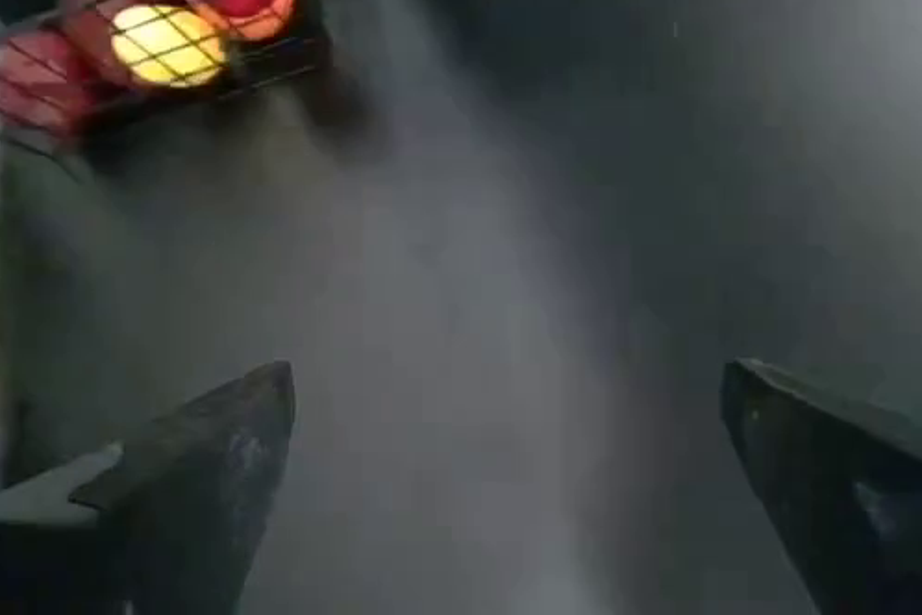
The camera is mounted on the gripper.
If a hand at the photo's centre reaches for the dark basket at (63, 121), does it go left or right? Left.
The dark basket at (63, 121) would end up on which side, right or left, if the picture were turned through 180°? Right.
